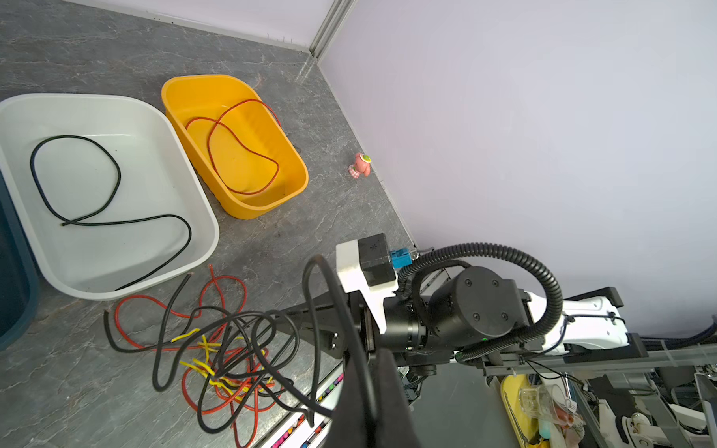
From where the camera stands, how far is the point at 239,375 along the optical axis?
373 mm

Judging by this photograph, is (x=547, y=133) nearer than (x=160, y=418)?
No

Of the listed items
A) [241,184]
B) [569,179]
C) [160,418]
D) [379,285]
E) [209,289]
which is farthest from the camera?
[569,179]

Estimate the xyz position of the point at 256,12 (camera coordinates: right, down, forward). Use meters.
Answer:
(-0.250, -0.487, 0.649)

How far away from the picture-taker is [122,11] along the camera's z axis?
49.1 cm

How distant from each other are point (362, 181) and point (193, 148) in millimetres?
406

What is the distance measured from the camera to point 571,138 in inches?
20.34

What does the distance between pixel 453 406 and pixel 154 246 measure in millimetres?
642

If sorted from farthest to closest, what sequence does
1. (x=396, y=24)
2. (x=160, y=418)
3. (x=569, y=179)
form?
(x=396, y=24) > (x=569, y=179) > (x=160, y=418)

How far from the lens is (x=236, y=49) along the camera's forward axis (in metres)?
0.620

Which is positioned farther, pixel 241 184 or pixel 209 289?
pixel 241 184

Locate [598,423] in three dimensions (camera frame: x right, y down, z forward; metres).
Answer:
(0.866, 0.671, 0.952)

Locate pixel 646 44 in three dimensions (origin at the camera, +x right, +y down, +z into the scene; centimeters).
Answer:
(47.7, -27.9, 42.1)

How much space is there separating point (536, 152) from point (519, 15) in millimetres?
257

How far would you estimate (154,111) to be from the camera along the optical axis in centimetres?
38.6

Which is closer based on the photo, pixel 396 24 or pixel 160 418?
pixel 160 418

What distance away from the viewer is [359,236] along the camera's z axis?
0.631 m

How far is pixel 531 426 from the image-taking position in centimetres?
71.1

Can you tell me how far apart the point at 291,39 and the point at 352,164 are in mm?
400

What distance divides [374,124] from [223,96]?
1.341ft

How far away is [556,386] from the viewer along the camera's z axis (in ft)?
2.424

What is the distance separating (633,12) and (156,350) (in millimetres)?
855

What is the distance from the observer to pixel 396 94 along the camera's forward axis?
716mm
